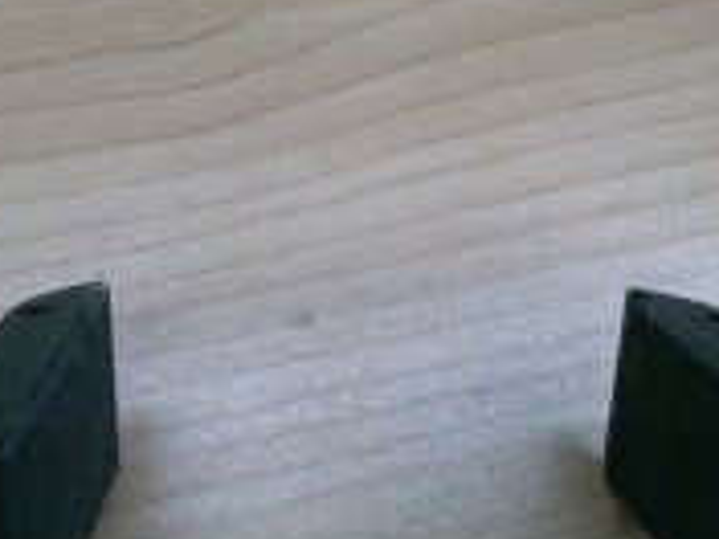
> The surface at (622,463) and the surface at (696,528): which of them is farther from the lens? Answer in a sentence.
In terms of distance to the camera, between the surface at (622,463) and the surface at (696,528) the larger belongs to the surface at (622,463).
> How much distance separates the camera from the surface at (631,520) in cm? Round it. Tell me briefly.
The surface at (631,520) is at a depth of 14 cm.
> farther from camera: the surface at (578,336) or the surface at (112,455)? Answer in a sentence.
Looking at the surface at (578,336) and the surface at (112,455), the one further back is the surface at (578,336).
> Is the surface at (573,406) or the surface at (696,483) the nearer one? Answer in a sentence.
Of the two, the surface at (573,406) and the surface at (696,483), the one nearest the camera is the surface at (696,483).
